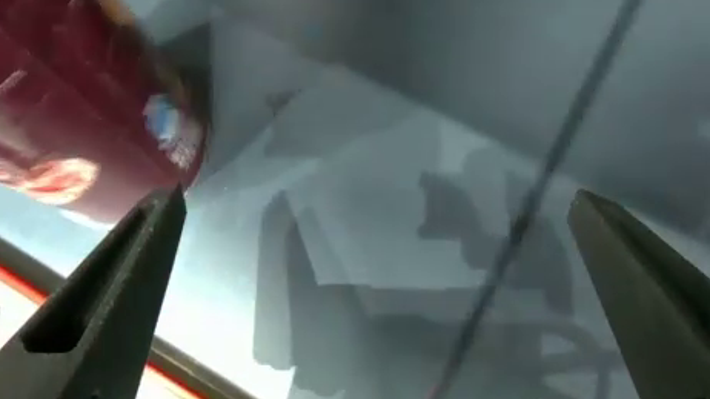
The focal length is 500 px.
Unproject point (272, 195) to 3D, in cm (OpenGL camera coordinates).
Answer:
(-3.4, 0.1, -20.4)

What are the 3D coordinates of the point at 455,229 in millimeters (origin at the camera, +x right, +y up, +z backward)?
(39, -12, -200)

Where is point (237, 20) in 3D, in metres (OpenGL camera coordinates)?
(-0.054, 0.081, -0.230)

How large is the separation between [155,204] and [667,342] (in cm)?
10.2

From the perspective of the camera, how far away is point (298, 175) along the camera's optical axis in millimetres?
207

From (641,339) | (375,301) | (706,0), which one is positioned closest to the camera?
(641,339)

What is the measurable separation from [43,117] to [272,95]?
0.110m

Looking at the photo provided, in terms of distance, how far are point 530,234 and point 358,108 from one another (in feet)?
0.287

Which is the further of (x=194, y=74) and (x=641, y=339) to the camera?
(x=194, y=74)

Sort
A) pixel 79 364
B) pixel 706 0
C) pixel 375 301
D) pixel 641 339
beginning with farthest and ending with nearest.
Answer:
pixel 706 0, pixel 375 301, pixel 641 339, pixel 79 364

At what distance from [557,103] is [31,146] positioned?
0.635 ft

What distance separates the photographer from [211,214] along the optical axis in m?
0.201

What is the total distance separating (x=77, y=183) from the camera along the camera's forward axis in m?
0.145

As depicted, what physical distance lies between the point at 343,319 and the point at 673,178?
0.478 ft

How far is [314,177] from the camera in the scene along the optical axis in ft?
0.678

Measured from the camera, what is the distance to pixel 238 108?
8.53 inches

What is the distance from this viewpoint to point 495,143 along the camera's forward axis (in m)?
0.212

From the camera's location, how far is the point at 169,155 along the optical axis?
0.172 m

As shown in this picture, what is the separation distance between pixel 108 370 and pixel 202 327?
0.365 ft

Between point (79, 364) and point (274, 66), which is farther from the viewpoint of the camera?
point (274, 66)

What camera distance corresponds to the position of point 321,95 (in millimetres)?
219

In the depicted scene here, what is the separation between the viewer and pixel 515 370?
0.598 ft
